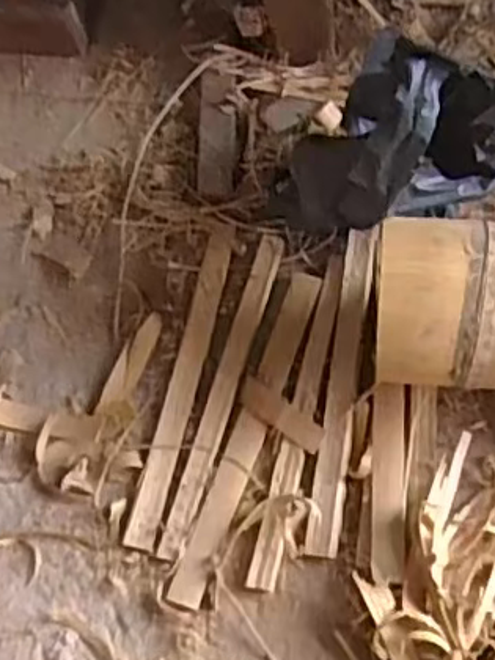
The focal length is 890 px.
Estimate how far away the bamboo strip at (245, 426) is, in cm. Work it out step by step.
Opposite edges: (308, 276), (179, 606)
Physical size ~ 27.7 cm
Size in pixels = sqrt((308 - 179)**2 + (606 - 276)**2) = 354 px
Depth = focal length * physical size / size in pixels = 890 * 27.7 / 354 = 69.6 cm
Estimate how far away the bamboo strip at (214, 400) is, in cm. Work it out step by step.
Opposite edges: (274, 236), (167, 560)
Physical size ~ 27.0 cm
Size in pixels = sqrt((274 - 167)**2 + (560 - 236)**2) = 341 px
Depth = focal length * physical size / size in pixels = 890 * 27.0 / 341 = 70.5 cm
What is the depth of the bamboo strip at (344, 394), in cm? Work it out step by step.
Opposite edges: (367, 231), (319, 558)
Physical size ~ 25.9 cm
Size in pixels = sqrt((367 - 319)**2 + (558 - 231)**2) = 331 px
Depth = focal length * physical size / size in pixels = 890 * 25.9 / 331 = 69.6 cm
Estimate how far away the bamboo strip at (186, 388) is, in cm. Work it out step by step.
Opposite edges: (227, 227), (136, 549)
Physical size ~ 26.8 cm
Size in pixels = sqrt((227 - 136)**2 + (549 - 227)**2) = 335 px
Depth = focal length * physical size / size in pixels = 890 * 26.8 / 335 = 71.2 cm
